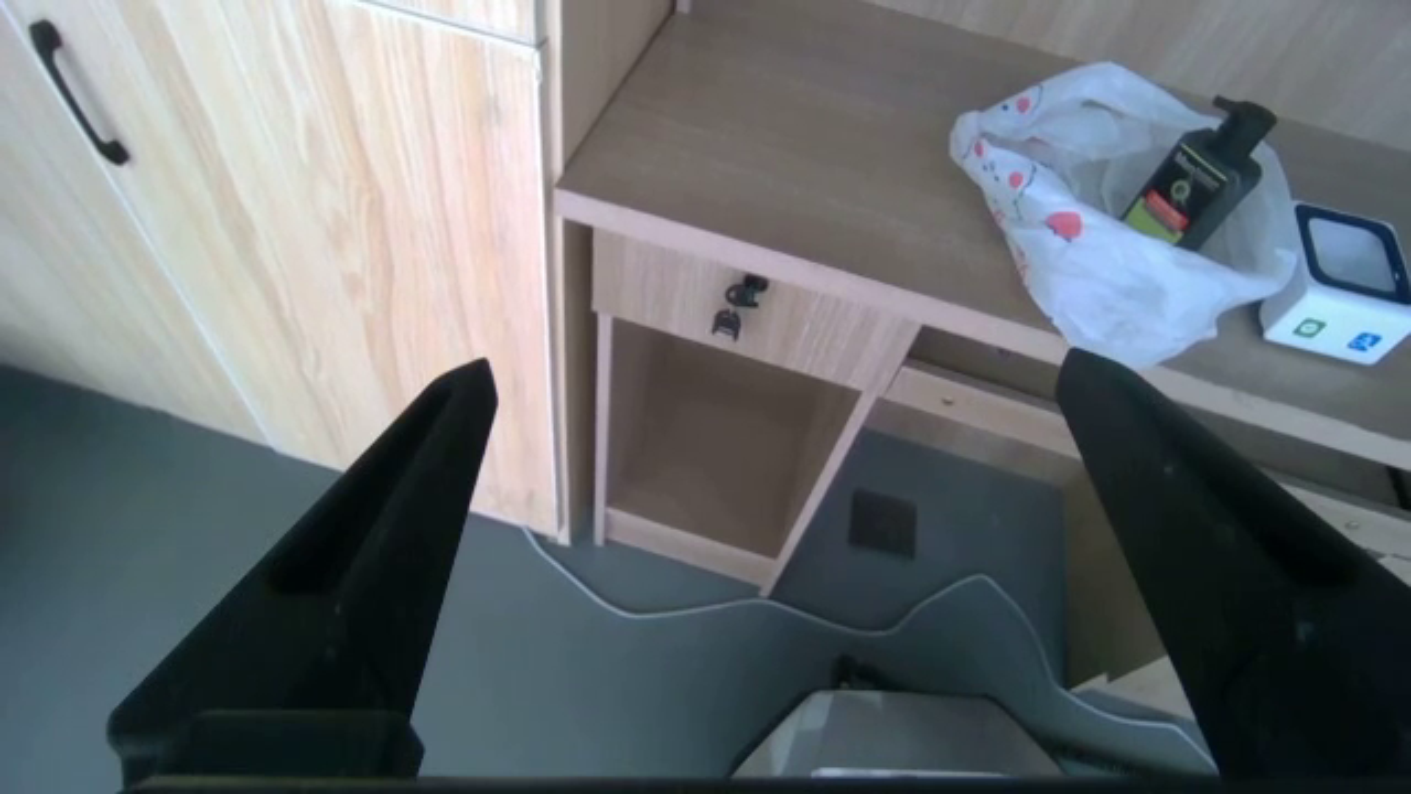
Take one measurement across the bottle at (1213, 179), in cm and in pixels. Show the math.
Physical span ~ 6.4 cm
Edges: (1174, 149), (1239, 198)
Span in pixels = sqrt((1239 - 1174)**2 + (198 - 149)**2) = 81 px
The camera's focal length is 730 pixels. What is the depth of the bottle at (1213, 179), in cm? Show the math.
Depth = focal length * physical span / span in pixels = 730 * 6.4 / 81 = 57.7 cm
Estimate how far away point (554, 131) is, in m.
0.554
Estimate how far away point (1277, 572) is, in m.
0.082
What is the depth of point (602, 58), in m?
0.598
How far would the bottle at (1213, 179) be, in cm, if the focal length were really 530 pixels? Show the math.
Depth = focal length * physical span / span in pixels = 530 * 6.4 / 81 = 41.9 cm
